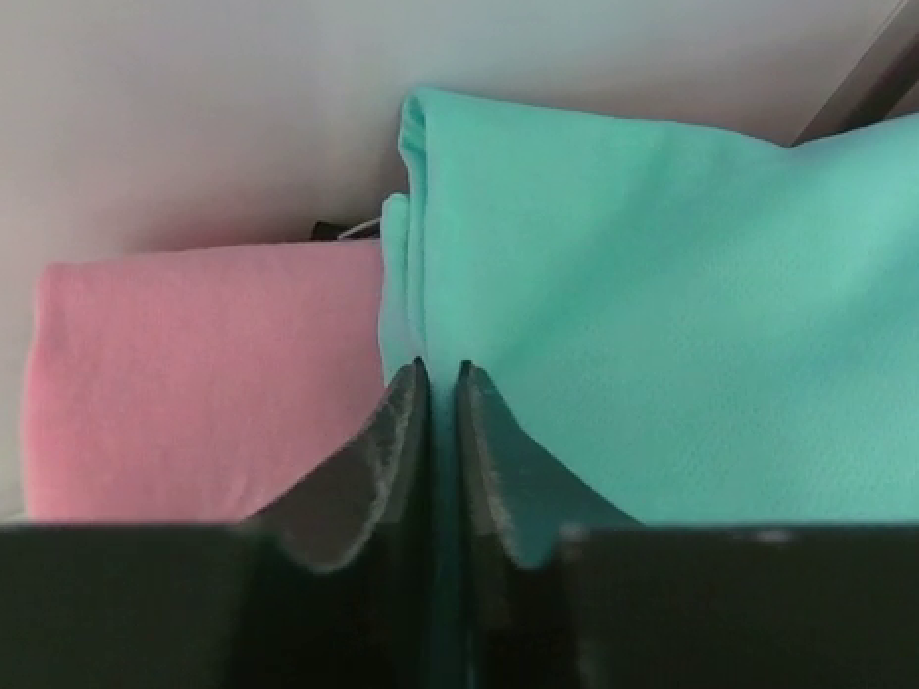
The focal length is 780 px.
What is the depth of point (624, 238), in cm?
16.6
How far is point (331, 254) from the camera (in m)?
0.154
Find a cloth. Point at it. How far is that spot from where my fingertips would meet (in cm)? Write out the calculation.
Where the fingertips would meet: at (442, 387), depth ≈ 14.9 cm
Cloth: at (199, 377), depth ≈ 13.6 cm
Forward = object depth − fingertip depth = 13.6 − 14.9 = -1.3 cm
Right of the fingertips ≈ -4.2 cm
Down from the fingertips ≈ -0.4 cm
Distance = √(forward² + right² + down²) = √((-1.3)² + (-4.2)² + (-0.4)²) = 4.4 cm
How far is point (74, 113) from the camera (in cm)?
13.4
